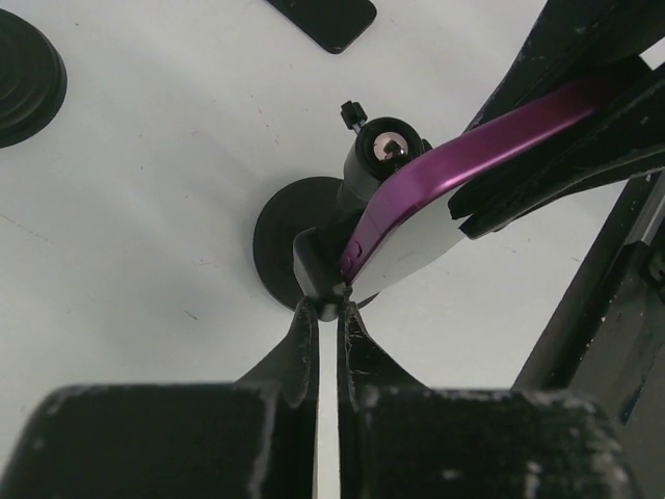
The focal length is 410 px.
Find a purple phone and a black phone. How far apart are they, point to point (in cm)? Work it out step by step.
Purple phone: pixel (405, 229), depth ≈ 9.7 cm
Black phone: pixel (334, 23), depth ≈ 37.9 cm
Gap across the image ≈ 21.1 cm
Depth gap = 37.9 - 9.7 = 28.2 cm
Total distance = √(gap across the image² + depth gap²) = √(21.1² + 28.2²) = 35.2 cm
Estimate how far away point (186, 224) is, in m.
0.31
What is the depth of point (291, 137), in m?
0.35
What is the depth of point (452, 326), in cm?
34.6
